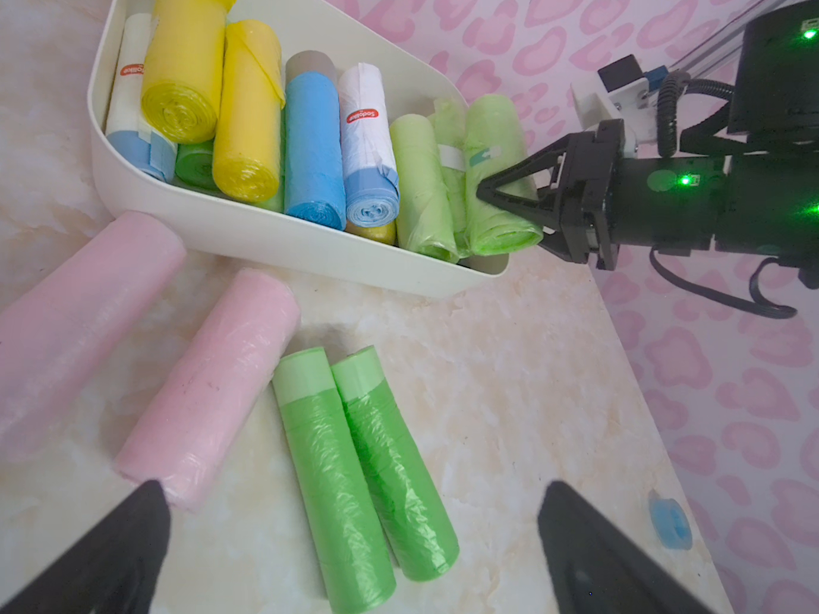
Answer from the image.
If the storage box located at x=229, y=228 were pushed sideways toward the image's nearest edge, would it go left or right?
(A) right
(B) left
(B) left
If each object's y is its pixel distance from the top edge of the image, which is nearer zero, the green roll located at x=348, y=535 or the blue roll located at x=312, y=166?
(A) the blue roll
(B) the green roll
(A) the blue roll
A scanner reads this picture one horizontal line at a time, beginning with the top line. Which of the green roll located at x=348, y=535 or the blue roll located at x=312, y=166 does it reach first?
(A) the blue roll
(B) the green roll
(A) the blue roll
